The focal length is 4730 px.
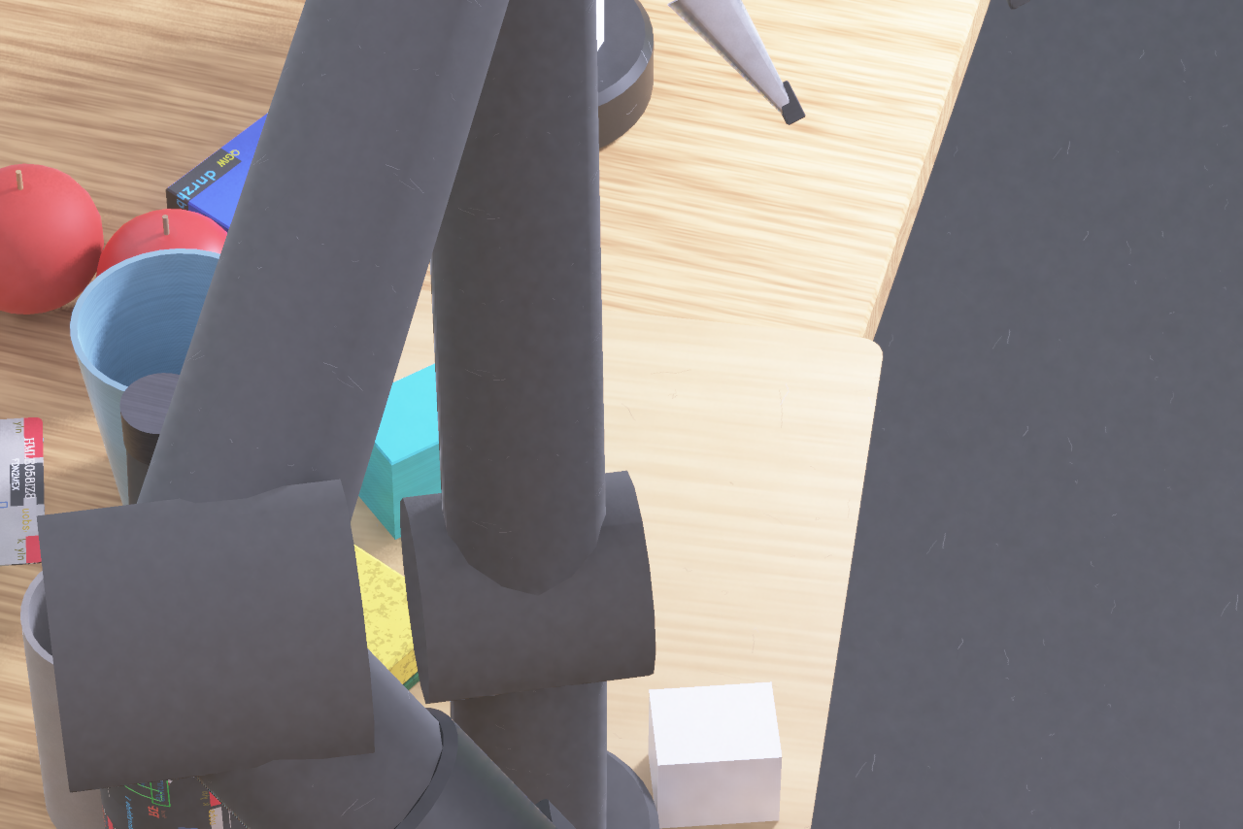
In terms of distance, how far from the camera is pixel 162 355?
2.047 meters

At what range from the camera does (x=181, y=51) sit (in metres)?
2.252

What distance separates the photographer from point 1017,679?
10.377 feet

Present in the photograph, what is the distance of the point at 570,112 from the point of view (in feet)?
5.273

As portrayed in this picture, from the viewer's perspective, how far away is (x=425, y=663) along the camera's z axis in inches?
69.14

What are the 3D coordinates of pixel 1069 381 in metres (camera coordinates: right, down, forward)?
(0.318, -0.023, 3.353)

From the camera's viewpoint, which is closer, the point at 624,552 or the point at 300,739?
the point at 300,739

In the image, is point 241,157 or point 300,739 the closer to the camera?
point 300,739

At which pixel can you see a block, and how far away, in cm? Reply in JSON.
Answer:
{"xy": [715, 754], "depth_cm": 190.4}

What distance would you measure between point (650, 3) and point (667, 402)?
0.871ft

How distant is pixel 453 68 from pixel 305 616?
210 millimetres

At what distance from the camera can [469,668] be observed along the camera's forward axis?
68.91 inches

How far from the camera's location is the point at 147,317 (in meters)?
2.031

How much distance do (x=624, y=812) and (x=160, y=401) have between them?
0.314 meters

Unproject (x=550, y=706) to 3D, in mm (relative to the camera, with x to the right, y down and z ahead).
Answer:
(-27, 110, 1789)

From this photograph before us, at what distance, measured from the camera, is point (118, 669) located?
1.288m

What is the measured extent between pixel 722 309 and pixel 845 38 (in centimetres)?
19.2

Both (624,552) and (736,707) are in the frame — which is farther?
(736,707)
